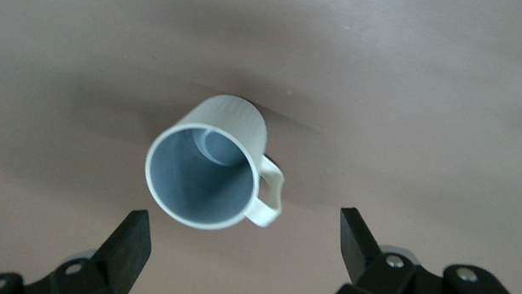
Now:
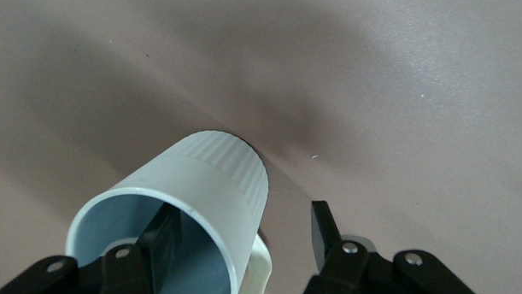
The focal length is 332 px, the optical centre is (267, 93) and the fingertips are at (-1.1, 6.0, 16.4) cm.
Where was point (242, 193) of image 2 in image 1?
[245, 122]
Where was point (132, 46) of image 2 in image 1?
[142, 55]
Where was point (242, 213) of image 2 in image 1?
[250, 134]
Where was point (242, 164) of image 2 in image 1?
[240, 108]
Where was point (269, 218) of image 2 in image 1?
[272, 146]
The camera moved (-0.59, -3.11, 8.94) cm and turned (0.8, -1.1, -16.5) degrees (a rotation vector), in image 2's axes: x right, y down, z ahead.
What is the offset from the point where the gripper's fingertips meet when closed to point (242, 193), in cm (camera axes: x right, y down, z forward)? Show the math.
Match in image 1: (245, 122)
Lens distortion: small
Without the rotation = (245, 122) rotated by (-0.8, 1.1, 16.5) degrees = (243, 120)
Shift in y = 120 - 193 = -73 px
Pixels from centre = 120 - 93 = 27 px
Depth = (focal length * move down - pixels from centre * move ahead) / shift = (332 * (-3.11) - 27 * 8.94) / (-73) = (-1032.52 - 241.38) / (-73) = -1273.9 / (-73) = 17.5 cm
Right of the camera = (x - centre x) * depth / focal length = (242 - 267) * 17.5 / 332 = -1.3 cm
Down from the camera = (y - centre y) * depth / focal length = (193 - 93) * 17.5 / 332 = 5.3 cm
Offset = (right, down, depth) - fingertips = (-1.3, 5.3, 17.5) - (-1.1, 6.0, 16.4) = (-0.2, -0.7, 1.1) cm
Is that point where the fingertips would close? maybe
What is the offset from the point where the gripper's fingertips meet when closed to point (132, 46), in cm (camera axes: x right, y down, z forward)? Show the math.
Match in image 1: (142, 55)
Lens distortion: small
Without the rotation = (142, 55) rotated by (-0.8, 1.1, 16.5) degrees = (164, 27)
Shift in x = 164 - 132 = 32 px
Pixels from centre = 164 - 267 = -103 px
Depth = (focal length * move right - pixels from centre * move ahead) / shift = (332 * (-0.59) - (-103) * 8.94) / 32 = (-195.88 - (-920.82)) / 32 = 724.94 / 32 = 22.7 cm
Right of the camera = (x - centre x) * depth / focal length = (132 - 267) * 22.7 / 332 = -9.2 cm
Down from the camera = (y - centre y) * depth / focal length = (46 - 93) * 22.7 / 332 = -3.2 cm
Offset = (right, down, depth) - fingertips = (-9.2, -3.2, 22.7) - (-1.1, 6.0, 16.4) = (-8.1, -9.2, 6.3) cm
Is that point where the fingertips would close? no
